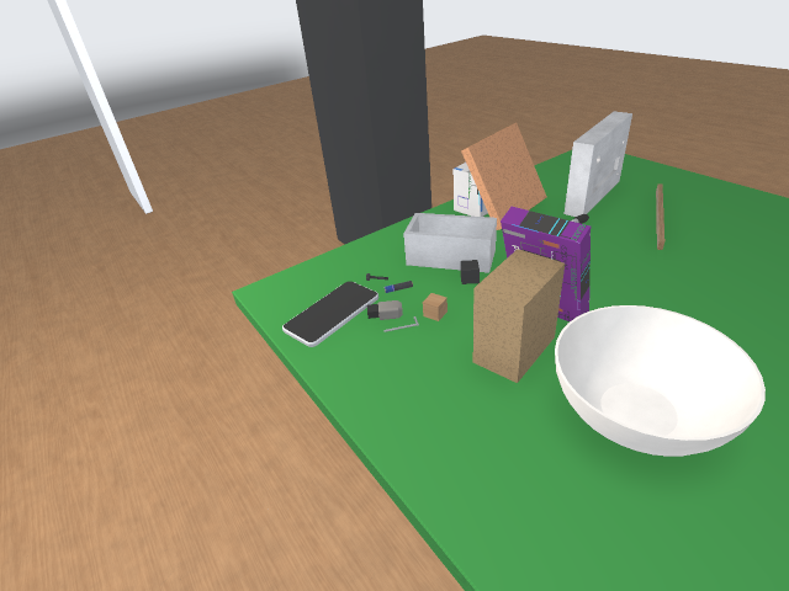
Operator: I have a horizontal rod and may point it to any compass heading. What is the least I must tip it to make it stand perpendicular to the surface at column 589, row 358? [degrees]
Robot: 41
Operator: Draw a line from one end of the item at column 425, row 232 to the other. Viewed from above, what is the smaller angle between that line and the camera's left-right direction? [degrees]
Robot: 17
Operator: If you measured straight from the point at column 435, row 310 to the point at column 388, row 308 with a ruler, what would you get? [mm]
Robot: 67
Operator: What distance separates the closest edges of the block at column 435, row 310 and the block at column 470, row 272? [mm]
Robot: 70
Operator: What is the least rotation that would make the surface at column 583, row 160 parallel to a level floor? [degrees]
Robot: 90
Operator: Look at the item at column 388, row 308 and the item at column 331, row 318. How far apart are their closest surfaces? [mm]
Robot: 11
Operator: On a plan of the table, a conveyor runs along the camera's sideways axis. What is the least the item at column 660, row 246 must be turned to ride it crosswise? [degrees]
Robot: 26
